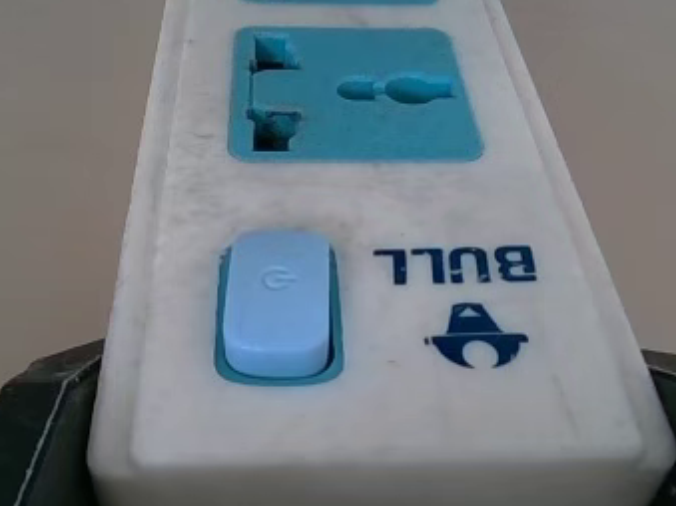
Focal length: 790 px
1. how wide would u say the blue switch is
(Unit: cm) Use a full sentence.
The blue switch has a width of 1.0 cm.
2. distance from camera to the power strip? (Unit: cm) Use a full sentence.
The z-distance from the camera to the power strip is 7.6 cm.
